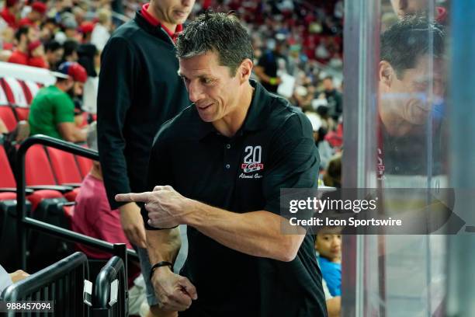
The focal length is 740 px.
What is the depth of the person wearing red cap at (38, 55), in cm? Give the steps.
Endpoints: (38, 39), (38, 67)
Physical size: about 34.0 cm
Size in pixels = 67 - 39 = 28 px
Depth = focal length * physical size / size in pixels = 740 * 34.0 / 28 = 898.6 cm
